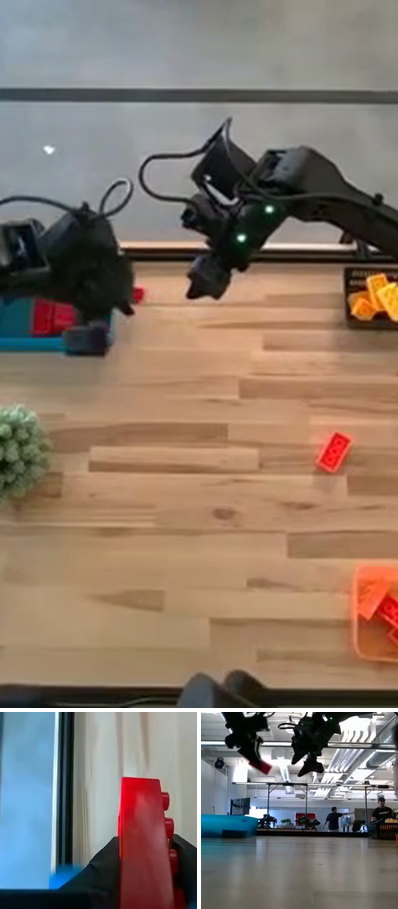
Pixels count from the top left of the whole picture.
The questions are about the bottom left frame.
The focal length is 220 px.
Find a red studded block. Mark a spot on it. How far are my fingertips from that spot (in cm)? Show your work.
Where the fingertips would meet: at (146, 847), depth ≈ 11.0 cm
Red studded block: at (144, 848), depth ≈ 9.0 cm
Ahead = object depth - fingertip depth = 9.0 - 11.0 = -2.0 cm
Right of the fingertips ≈ -0.3 cm
Down from the fingertips ≈ -0.3 cm
Straight-line distance = sqrt(ahead^2 + right^2 + down^2) = sqrt((-2.0)^2 + (-0.3)^2 + (-0.3)^2) = 2.0 cm
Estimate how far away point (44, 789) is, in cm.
156.3
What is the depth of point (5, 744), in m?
1.783
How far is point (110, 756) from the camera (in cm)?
36.9
